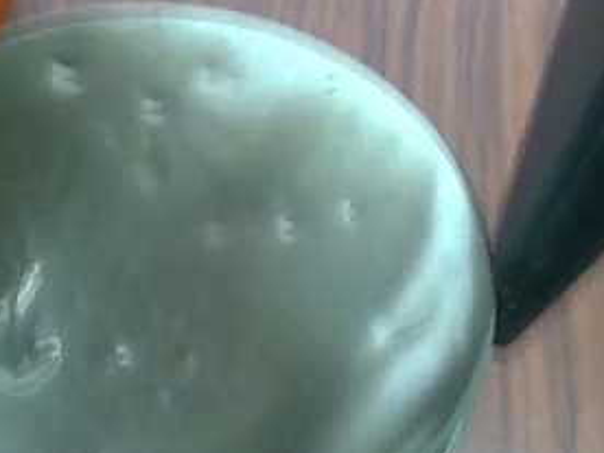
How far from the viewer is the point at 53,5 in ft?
0.732

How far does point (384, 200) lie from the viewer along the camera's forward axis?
10.4 cm

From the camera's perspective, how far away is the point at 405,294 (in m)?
0.096

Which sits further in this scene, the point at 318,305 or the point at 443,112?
the point at 443,112

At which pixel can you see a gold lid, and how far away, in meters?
(128,300), 0.093 meters

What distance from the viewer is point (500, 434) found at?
0.528ft

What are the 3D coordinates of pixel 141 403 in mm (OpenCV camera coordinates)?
(-17, 18, 86)

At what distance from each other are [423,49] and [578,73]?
141mm

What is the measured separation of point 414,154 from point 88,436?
52 mm

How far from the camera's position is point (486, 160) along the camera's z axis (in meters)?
0.204

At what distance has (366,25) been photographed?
230 millimetres

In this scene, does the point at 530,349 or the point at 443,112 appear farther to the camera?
the point at 443,112

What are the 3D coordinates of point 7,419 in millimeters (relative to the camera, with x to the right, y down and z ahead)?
(-30, 20, 84)

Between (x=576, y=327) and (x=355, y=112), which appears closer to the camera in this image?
(x=355, y=112)

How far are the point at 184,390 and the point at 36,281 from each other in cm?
2.2

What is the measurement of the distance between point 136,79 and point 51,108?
12 millimetres

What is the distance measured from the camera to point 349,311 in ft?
0.310

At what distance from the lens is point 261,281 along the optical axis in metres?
0.096
